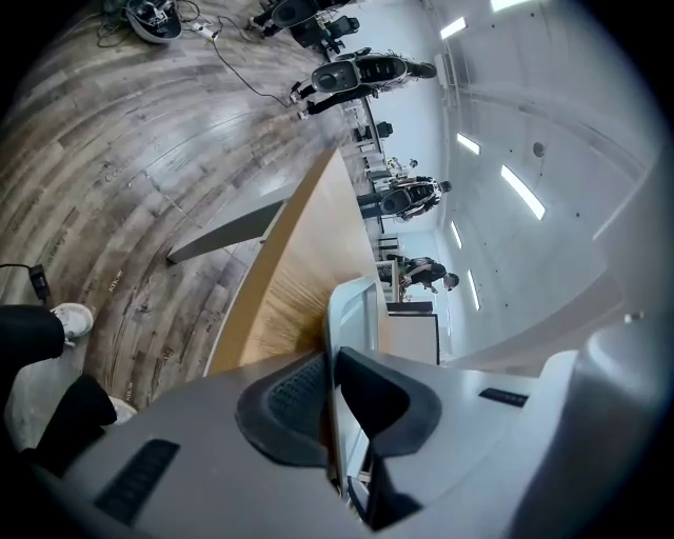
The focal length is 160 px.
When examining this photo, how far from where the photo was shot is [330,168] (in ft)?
0.511

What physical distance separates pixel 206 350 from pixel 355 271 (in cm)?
79.3

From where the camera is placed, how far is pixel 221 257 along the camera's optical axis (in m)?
0.693

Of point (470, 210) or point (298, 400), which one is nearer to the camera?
point (298, 400)

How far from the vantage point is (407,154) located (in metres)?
3.917

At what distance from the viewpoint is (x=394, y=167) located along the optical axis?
4220mm

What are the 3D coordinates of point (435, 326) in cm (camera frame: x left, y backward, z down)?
(-50.3, -67.5, 27.4)

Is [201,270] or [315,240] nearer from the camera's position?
[315,240]

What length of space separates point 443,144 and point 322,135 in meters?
4.140

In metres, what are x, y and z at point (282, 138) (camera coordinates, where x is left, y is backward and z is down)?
(0.437, -1.127, -1.169)

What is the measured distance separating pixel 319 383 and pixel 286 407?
0.033m

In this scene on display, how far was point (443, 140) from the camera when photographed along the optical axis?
3.275 meters

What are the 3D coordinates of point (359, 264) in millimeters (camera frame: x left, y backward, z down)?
(-40, -234, -9)

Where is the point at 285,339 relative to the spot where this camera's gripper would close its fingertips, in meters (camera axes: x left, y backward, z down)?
(0.034, 0.026, -0.014)

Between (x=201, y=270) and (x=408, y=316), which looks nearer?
(x=201, y=270)

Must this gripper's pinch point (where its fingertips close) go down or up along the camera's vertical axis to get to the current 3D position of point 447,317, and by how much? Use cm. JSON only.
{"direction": "down", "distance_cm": 130.6}

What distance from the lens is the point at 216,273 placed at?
2.181 ft

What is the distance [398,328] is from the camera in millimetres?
737

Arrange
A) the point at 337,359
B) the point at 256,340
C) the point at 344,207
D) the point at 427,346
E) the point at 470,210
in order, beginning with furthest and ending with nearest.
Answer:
the point at 470,210, the point at 427,346, the point at 344,207, the point at 337,359, the point at 256,340

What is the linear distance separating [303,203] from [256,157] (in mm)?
1180

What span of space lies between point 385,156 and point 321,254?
5598 mm

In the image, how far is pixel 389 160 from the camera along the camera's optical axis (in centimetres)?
415.2

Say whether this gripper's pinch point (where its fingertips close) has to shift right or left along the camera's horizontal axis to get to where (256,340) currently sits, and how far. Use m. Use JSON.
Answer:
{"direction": "left", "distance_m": 0.044}

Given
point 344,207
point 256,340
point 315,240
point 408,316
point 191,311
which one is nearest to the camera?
point 256,340

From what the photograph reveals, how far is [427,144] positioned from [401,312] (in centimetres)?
534.8

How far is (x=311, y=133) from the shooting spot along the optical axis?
1566 mm

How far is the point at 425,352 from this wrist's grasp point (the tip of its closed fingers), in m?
0.748
